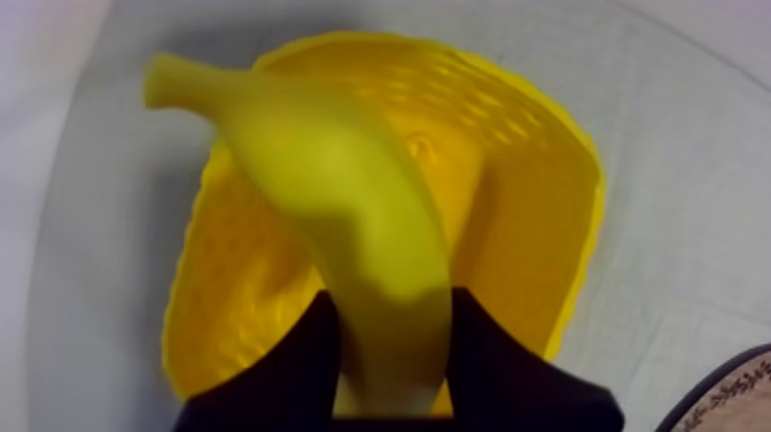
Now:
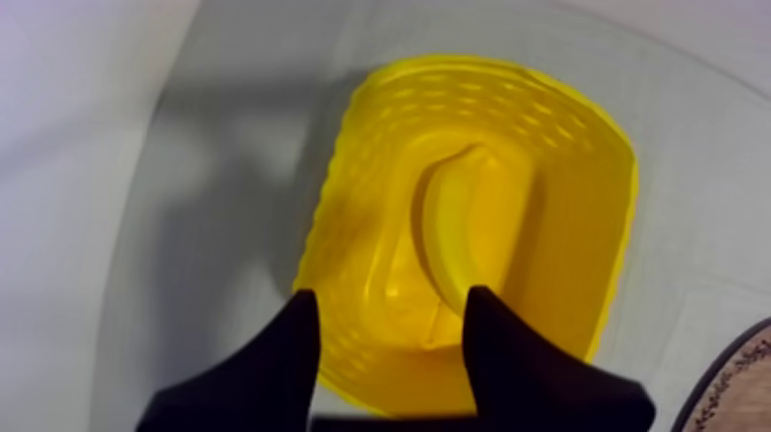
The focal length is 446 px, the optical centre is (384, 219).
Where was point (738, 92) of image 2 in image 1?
[741, 84]
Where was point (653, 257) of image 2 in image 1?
[625, 272]
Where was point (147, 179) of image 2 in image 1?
[69, 166]
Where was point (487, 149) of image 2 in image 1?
[428, 140]
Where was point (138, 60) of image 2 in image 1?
[58, 38]
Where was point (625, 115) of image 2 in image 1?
[605, 103]
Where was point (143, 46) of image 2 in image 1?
[64, 22]
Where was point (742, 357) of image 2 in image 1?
[718, 387]
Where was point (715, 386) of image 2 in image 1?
[683, 417]
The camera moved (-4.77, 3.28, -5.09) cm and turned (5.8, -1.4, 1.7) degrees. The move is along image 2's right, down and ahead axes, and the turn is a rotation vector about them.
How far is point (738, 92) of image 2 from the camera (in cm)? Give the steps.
Same point in image 1: (741, 84)
Lens distortion: too large to triangulate
Depth: about 35.7 cm
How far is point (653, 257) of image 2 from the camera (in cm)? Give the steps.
Same point in image 1: (625, 272)
Lens distortion: too large to triangulate
Depth: about 35.6 cm
